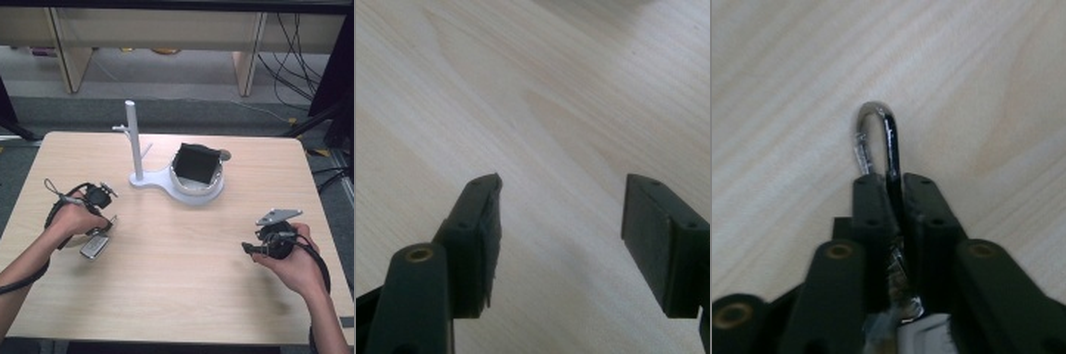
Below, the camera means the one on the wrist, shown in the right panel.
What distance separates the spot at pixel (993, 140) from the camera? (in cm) 12.3 cm
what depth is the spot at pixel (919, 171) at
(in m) 0.121 m
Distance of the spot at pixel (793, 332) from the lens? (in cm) 4.9 cm
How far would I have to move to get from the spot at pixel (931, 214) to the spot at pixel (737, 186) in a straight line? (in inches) 3.1 in
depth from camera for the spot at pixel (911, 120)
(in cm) 12.2 cm
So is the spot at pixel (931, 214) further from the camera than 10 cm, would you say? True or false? false
